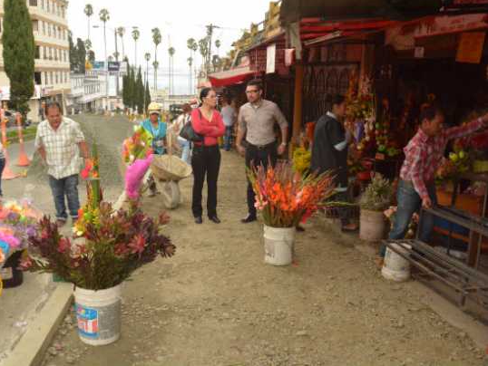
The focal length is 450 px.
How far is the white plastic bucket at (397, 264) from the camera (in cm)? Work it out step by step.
Opposite edges: (396, 242), (396, 281)
Real size ≈ 38.9 cm
Size in pixels = 281 − 242 = 39 px
Distance from the camera = focal length × real size ÷ size in pixels = 450 × 38.9 ÷ 39 = 448.8 cm
